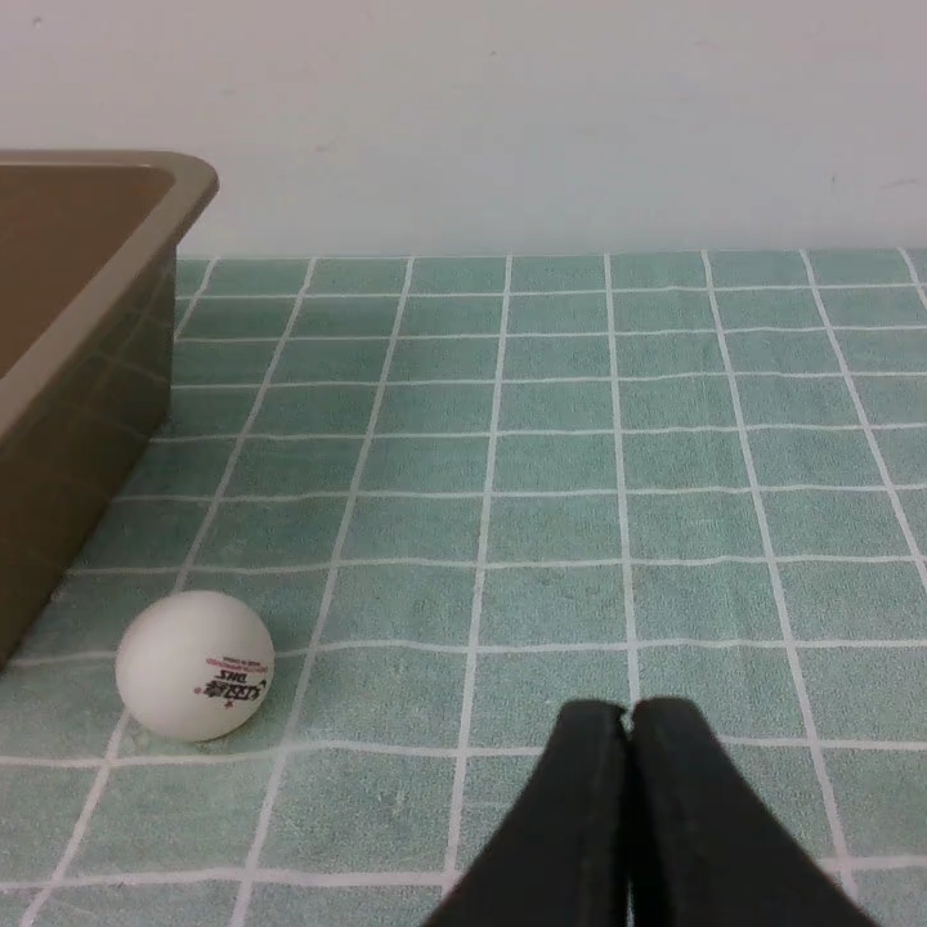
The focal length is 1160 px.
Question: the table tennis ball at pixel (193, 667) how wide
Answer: 4.0cm or so.

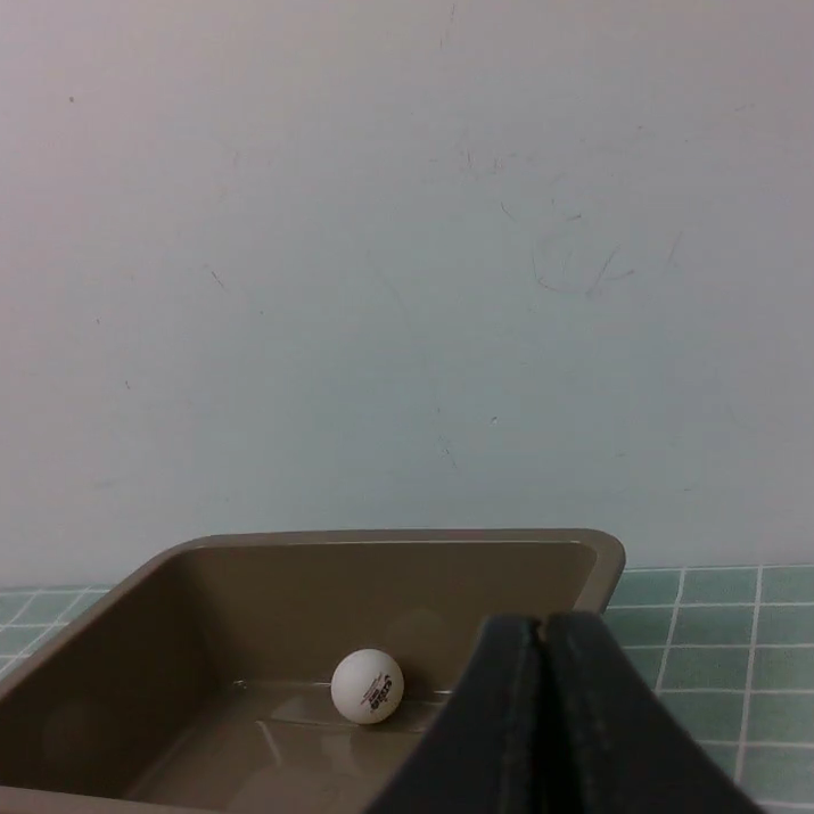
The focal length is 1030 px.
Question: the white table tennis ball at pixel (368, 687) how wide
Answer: 4.1cm or so.

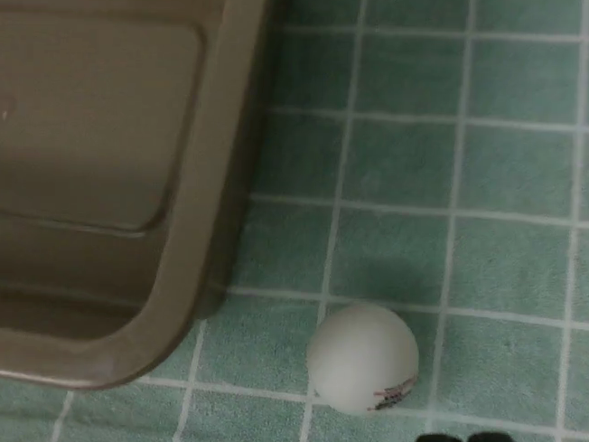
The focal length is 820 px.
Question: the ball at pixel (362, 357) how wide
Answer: 4.0cm or so.

